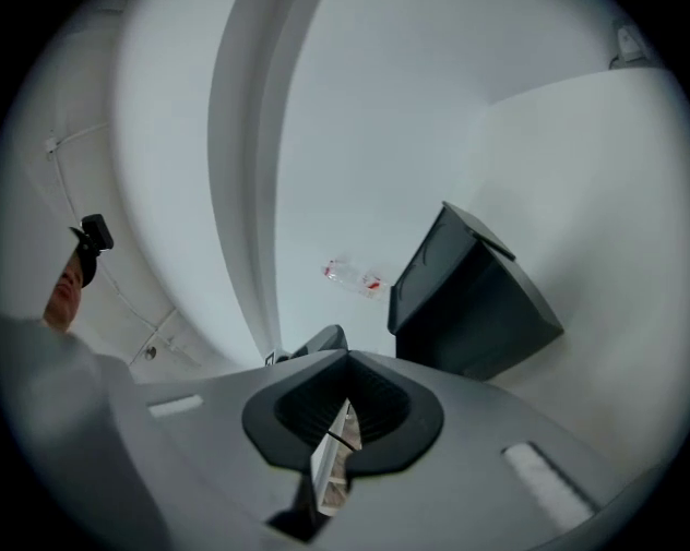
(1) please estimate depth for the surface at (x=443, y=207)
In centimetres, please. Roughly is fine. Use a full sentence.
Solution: From where the picture was taken, the surface at (x=443, y=207) is about 27 cm away.
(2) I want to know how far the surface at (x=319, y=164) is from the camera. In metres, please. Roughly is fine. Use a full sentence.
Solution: The range from the camera to the surface at (x=319, y=164) is 0.44 m.
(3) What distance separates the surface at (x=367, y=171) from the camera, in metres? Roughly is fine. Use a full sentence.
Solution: The surface at (x=367, y=171) lies at roughly 0.43 m from the camera.
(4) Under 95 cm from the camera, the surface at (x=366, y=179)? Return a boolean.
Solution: true
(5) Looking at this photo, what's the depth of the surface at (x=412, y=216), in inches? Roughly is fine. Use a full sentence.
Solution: The distance from the camera to the surface at (x=412, y=216) is 19 in.
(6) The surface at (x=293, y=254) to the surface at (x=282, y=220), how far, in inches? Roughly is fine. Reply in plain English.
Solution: Straight-line distance, the surface at (x=293, y=254) to the surface at (x=282, y=220): 6 in.
